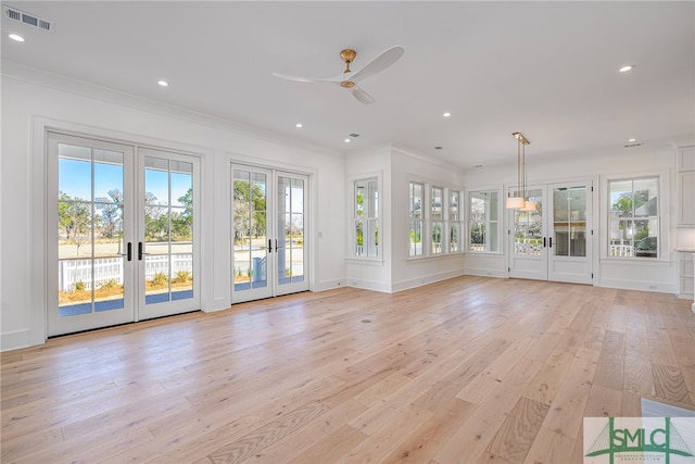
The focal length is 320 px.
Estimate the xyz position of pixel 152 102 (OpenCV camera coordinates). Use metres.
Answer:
(-2.59, -1.72, 4.20)

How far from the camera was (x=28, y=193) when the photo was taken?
338 cm

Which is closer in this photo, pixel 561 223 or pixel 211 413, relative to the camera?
pixel 211 413

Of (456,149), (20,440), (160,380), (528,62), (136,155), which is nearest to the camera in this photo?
(20,440)

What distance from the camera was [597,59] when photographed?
3125 millimetres

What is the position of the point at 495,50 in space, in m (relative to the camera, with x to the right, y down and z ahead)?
(1.41, -1.72, 3.00)

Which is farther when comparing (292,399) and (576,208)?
(576,208)

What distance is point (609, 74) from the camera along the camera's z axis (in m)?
3.43

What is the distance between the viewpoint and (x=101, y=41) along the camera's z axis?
2.89m

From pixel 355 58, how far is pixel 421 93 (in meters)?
1.21

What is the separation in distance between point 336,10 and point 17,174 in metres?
3.66

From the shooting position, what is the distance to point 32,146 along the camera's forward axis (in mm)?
3398

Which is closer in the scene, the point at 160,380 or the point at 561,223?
the point at 160,380

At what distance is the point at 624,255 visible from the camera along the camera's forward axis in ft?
21.6

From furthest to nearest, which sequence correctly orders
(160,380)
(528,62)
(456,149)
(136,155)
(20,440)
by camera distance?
1. (456,149)
2. (136,155)
3. (528,62)
4. (160,380)
5. (20,440)

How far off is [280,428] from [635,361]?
127 inches

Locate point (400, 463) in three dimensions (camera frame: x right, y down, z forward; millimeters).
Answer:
(279, 1224, 1672)

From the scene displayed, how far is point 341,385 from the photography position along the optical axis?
252cm

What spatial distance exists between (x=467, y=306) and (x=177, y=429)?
4256mm

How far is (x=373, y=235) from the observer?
6.59 metres

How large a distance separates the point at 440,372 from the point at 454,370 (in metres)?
0.14

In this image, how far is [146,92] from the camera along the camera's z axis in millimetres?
3959

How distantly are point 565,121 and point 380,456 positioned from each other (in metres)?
5.38
